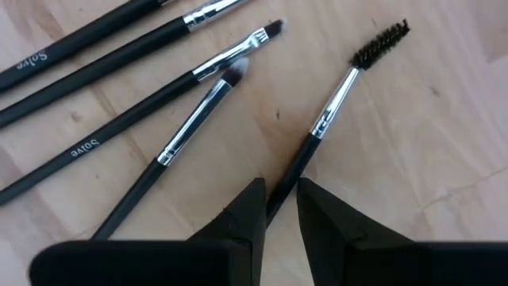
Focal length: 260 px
What's the hand-relative offset to the spoolie brush at pixel (336, 97) (mm)? Answer: right by 22 mm, up by 37 mm, forward by 7 mm
